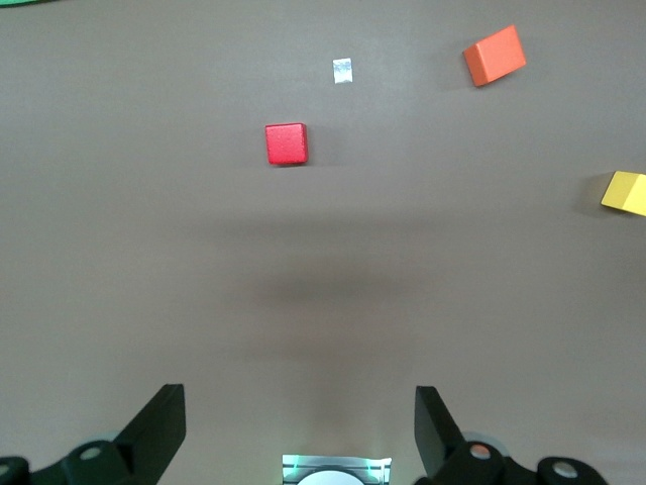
<question>If I poke the left side of the yellow cube @ column 627, row 189, as seen in the image, does it move closer to the red block @ column 286, row 138?</question>
<answer>no</answer>
<question>If the arms must not cross, with one working from the image's left and the other from its right, which object goes to the left arm, the yellow cube @ column 627, row 189 or the red block @ column 286, row 138?</question>
<answer>the red block</answer>
